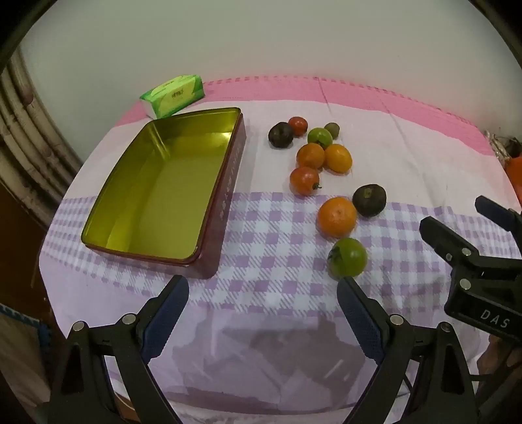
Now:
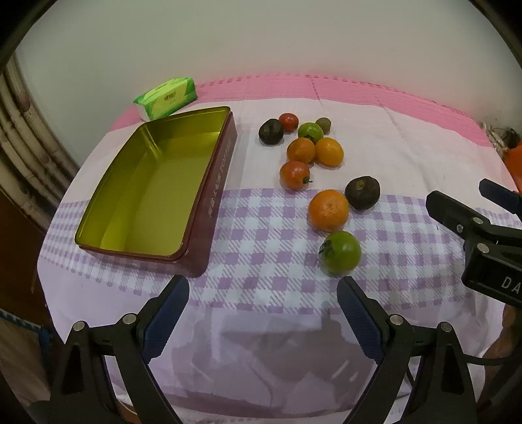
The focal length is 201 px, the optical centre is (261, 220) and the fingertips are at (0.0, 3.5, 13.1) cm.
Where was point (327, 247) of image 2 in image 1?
[335, 253]
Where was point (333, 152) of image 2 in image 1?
[342, 158]
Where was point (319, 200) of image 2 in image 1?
[329, 207]
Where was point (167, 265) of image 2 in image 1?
[177, 267]
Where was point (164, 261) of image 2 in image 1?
[175, 264]
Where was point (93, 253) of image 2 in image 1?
[99, 252]
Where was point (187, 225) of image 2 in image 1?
[201, 229]
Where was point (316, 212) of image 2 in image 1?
[326, 219]
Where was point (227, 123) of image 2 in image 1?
[238, 125]
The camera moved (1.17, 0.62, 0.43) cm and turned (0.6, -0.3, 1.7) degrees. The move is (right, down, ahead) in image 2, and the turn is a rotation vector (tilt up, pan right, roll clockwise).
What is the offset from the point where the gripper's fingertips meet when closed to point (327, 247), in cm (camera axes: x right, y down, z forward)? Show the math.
Same point in image 1: (335, 253)
Lens distortion: too large to triangulate
Depth by eye: about 15.7 cm
Right of the camera: about 5.3 cm
Down from the camera: about 2.2 cm
Offset = (right, down, depth) - fingertips = (5.3, 2.2, 15.7) - (0.0, 3.5, 13.1) = (5.3, -1.3, 2.6) cm
Would the fingertips close on that exact spot? no
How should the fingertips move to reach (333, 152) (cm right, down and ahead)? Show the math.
Same point in image 1: (342, 158)
Lens distortion: small
With the camera's turn undone = (342, 158) rotated by (-0.6, 0.3, -1.7) degrees = (341, 158)
Disparity in x = 341 - 333 = 8 px, too small to triangulate
Depth by eye: about 21.9 cm
Right of the camera: about 8.6 cm
Down from the camera: about -8.1 cm
Offset = (right, down, depth) - fingertips = (8.6, -8.1, 21.9) - (0.0, 3.5, 13.1) = (8.6, -11.6, 8.8) cm
Would the fingertips close on that exact spot? no
